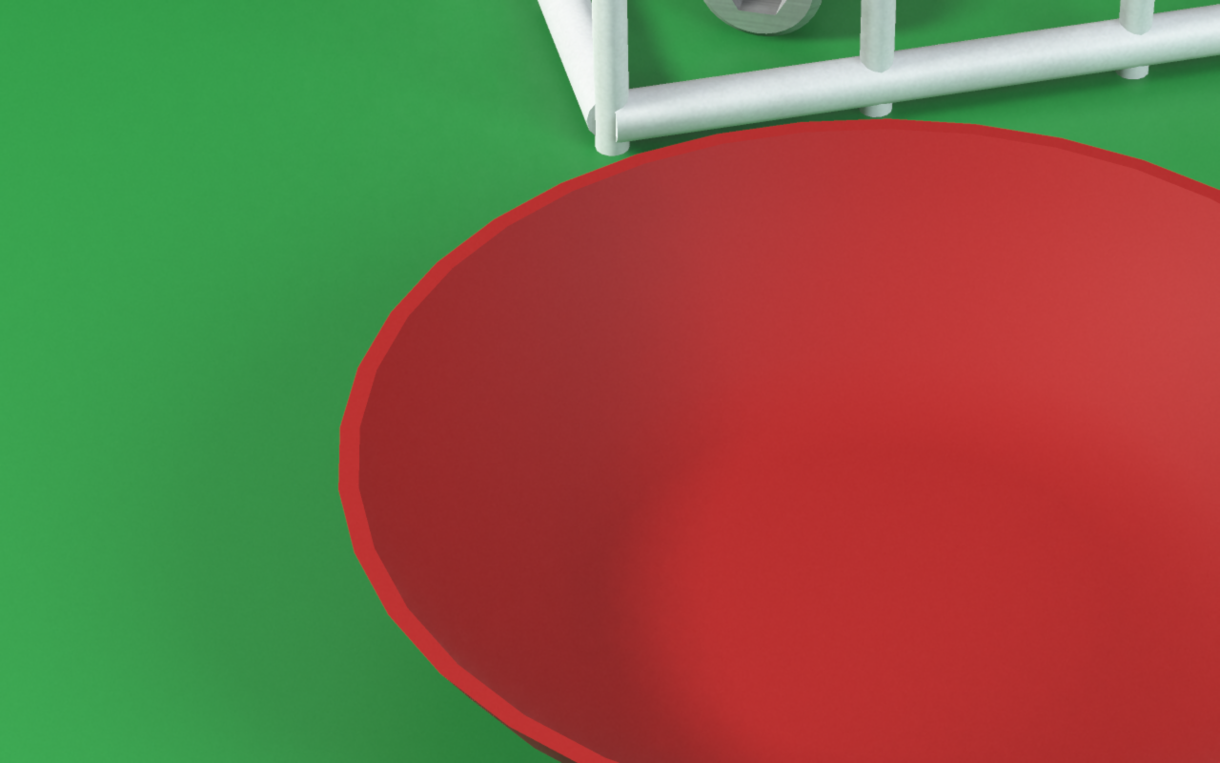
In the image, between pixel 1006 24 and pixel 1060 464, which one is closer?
pixel 1060 464

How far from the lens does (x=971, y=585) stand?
0.57 m

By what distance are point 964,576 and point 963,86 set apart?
13.5cm

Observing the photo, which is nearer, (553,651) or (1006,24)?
(553,651)

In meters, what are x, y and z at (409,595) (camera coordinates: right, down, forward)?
(-0.029, 0.031, 0.528)

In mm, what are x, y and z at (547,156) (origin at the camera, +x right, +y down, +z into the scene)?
(-11, -41, 668)

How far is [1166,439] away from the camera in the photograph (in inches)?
23.12

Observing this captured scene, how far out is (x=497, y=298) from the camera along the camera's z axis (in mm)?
588

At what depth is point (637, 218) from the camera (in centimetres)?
60.4

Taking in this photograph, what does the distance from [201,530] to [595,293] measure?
74mm

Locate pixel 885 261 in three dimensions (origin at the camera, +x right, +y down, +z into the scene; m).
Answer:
(0.046, -0.020, 0.611)

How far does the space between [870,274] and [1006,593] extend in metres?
0.07

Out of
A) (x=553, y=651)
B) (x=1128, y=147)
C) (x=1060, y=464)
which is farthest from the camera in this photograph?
(x=1128, y=147)

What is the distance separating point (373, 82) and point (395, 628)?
0.15 m

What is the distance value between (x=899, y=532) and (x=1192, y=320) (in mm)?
61

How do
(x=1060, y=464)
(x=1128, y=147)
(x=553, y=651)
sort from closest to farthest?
(x=553, y=651)
(x=1060, y=464)
(x=1128, y=147)

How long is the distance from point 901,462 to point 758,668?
0.05 m

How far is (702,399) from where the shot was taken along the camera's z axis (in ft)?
1.97

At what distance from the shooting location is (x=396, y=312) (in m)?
0.57

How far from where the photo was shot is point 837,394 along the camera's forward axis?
604mm

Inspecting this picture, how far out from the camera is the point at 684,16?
70.4cm

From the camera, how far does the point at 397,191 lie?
2.168ft
